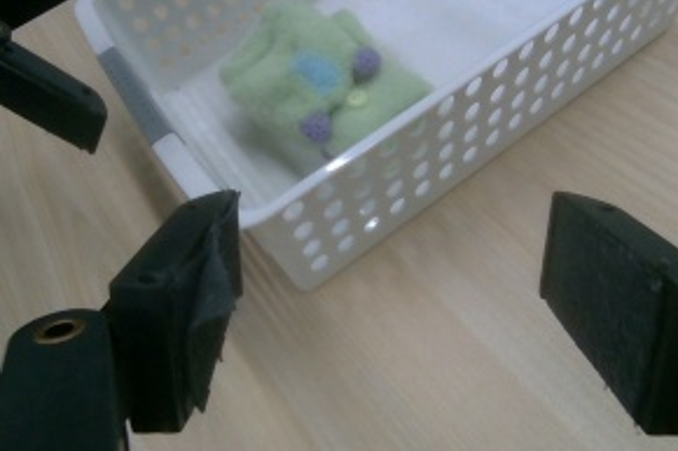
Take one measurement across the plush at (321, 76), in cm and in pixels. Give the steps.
Real size: about 7.9 cm
Opposite edges: (270, 132), (364, 31)
Size in the image = sqrt((364 - 270)^2 + (132 - 31)^2) = 138 px
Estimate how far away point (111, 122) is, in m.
0.35
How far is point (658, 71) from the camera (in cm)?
27.9
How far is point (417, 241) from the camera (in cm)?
25.1
